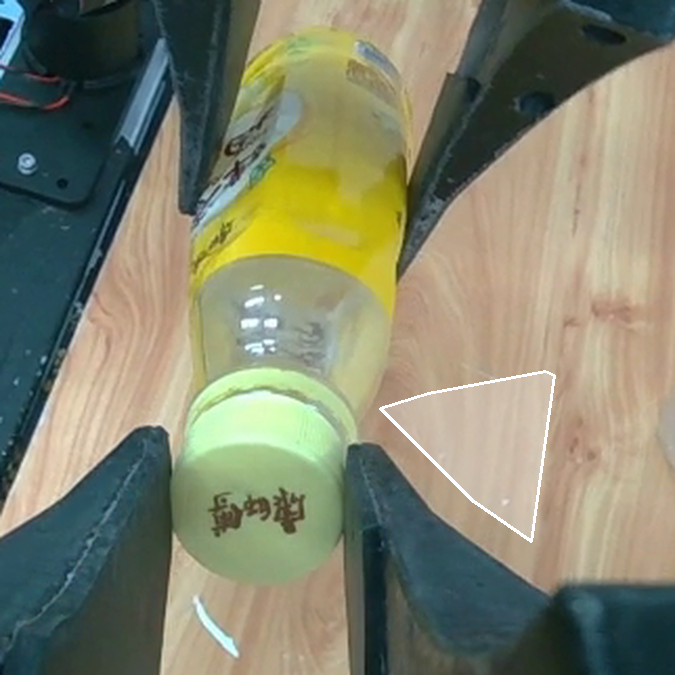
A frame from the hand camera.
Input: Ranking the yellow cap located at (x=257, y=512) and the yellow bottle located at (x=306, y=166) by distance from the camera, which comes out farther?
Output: yellow bottle
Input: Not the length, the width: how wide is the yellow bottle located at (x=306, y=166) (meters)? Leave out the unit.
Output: 0.043
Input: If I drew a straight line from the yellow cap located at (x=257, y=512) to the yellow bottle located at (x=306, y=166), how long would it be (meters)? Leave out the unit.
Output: 0.096
